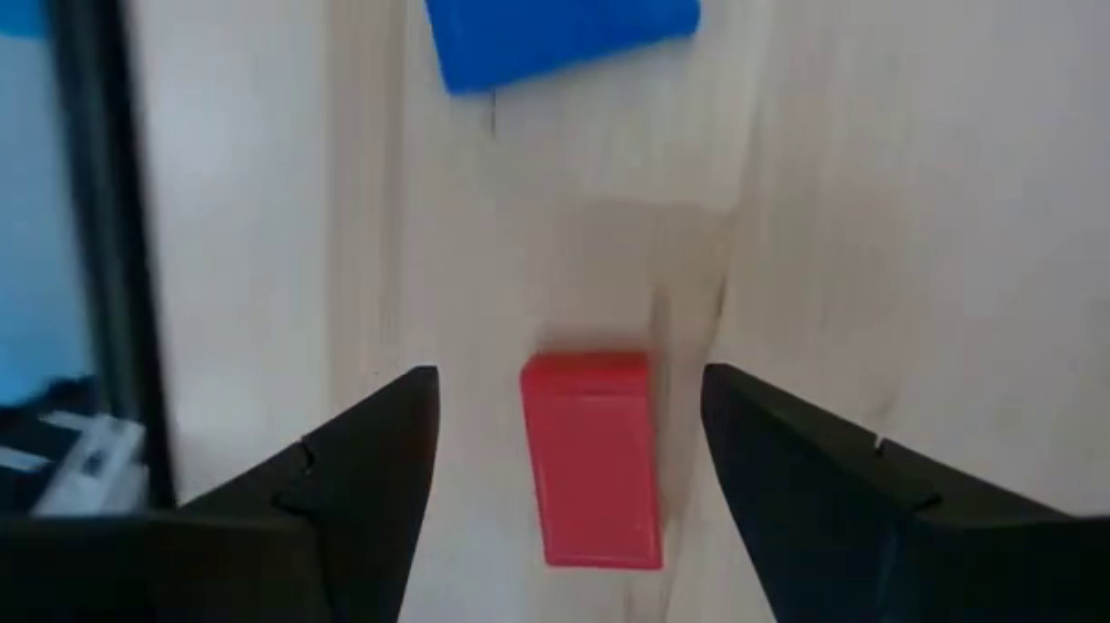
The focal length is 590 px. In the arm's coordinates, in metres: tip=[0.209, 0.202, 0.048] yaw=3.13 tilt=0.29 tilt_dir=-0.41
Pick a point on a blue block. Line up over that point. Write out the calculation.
Blue block: at (527, 19)
Going straight down, the gripper lands at: (619, 304)
Error right in the picture ≈ -0.023 m
Error up in the picture ≈ 0.073 m
Picture right, in the arm's axes = (cos(yaw), sin(yaw)) = (cos(3.13), sin(3.13)) = (-1.000, 0.012)
Picture up, in the arm's axes = (-sin(yaw), cos(yaw)) = (-0.012, -1.000)
Move = error right × picture right + error up × picture up = -0.023 × (-1.000, 0.012) + 0.073 × (-0.012, -1.000) = (0.022, -0.073) m
New position = tip + move = (0.209, 0.202) + (0.022, -0.073) = (0.231, 0.129) m
Length of the move = √(0.022² + (-0.073)²) = 0.076 m
Lined up already (within 0.02 m)? 0.076 ≥ 0.02, so no
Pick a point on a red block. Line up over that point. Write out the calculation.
Red block: at (584, 388)
Going straight down, the gripper lands at: (619, 304)
Error right in the picture ≈ -0.007 m
Error up in the picture ≈ -0.018 m
Picture right, in the arm's axes = (cos(yaw), sin(yaw)) = (cos(3.13), sin(3.13)) = (-1.000, 0.012)
Picture up, in the arm's axes = (-sin(yaw), cos(yaw)) = (-0.012, -1.000)
Move = error right × picture right + error up × picture up = -0.007 × (-1.000, 0.012) + (-0.018) × (-0.012, -1.000) = (0.007, 0.018) m
New position = tip + move = (0.209, 0.202) + (0.007, 0.018) = (0.216, 0.220) m
Length of the move = √(0.007² + 0.018²) = 0.019 m
Lined up already (within 0.02 m)? 0.019 < 0.02, so yes
